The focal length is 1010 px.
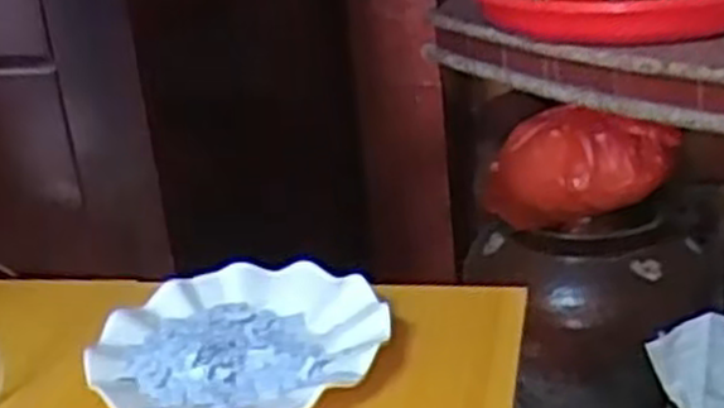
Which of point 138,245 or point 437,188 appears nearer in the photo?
point 138,245

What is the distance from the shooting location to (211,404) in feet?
2.016

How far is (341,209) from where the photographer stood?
132.6 cm

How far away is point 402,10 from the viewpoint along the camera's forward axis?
1.204 m

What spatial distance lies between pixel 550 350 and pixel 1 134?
0.645m

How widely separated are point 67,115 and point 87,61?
0.148ft

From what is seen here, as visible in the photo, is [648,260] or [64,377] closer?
[64,377]

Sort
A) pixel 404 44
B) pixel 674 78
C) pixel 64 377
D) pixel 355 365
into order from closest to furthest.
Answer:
pixel 355 365, pixel 64 377, pixel 674 78, pixel 404 44

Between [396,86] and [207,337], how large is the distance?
64.4cm

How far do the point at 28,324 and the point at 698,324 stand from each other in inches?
28.16

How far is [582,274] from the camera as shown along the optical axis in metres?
1.145

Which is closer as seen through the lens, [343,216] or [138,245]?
[138,245]

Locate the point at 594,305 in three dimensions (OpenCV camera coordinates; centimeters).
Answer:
(26.4, 11.4, 114.0)

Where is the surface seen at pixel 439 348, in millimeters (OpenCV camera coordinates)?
(52, 94, 672)

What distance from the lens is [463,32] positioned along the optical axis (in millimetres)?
1126

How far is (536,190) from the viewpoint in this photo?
1.157 meters

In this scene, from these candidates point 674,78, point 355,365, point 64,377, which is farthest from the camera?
point 674,78

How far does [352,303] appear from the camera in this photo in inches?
27.13

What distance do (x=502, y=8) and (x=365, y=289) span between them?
44.7 cm

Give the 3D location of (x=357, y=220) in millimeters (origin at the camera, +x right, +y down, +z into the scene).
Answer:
(-5, 21, 1345)

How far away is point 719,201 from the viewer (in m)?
1.378

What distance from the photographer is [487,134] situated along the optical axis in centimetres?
137.2

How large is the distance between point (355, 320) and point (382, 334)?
3.2cm
